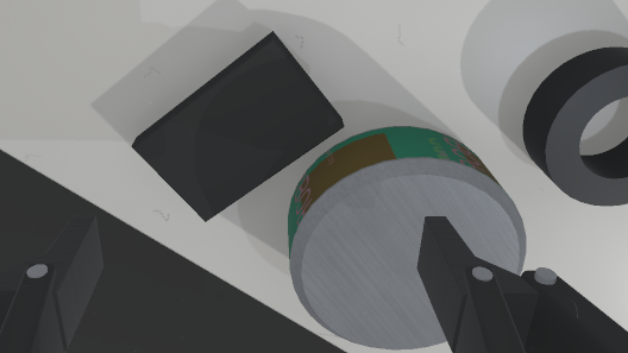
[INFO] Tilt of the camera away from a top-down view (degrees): 29 deg
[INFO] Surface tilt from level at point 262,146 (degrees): 0 deg
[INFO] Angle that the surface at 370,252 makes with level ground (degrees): 0 deg
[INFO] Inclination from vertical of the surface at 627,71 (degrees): 89 deg
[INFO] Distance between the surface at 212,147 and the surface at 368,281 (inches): 2.9 inches
